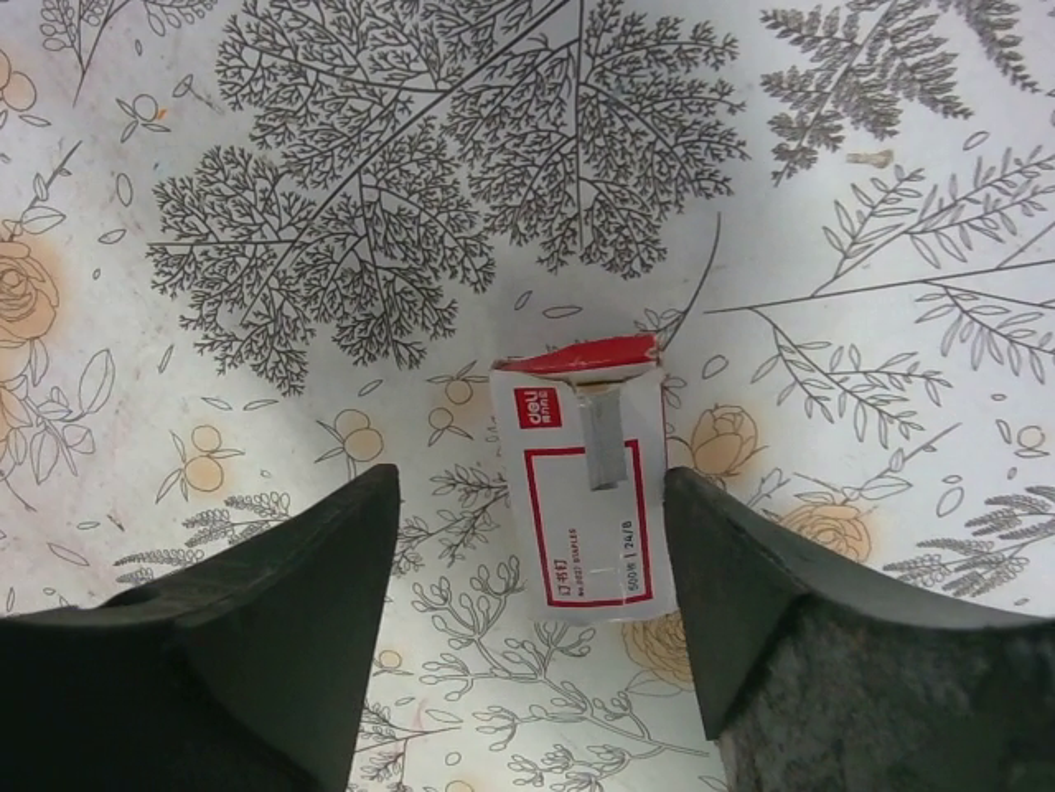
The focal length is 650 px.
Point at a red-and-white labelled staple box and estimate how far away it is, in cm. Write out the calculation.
Position in the image: (590, 543)
Edge pixels: (571, 346), (616, 620)
Span in the image = √((616 - 571)² + (620 - 346)²) = 278 px
Real span ≈ 7.3 cm
Distance = focal length × real span / span in the image = 650 × 7.3 / 278 = 17.1 cm
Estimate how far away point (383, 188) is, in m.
0.148
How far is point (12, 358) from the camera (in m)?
0.170
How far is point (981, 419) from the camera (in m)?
0.155
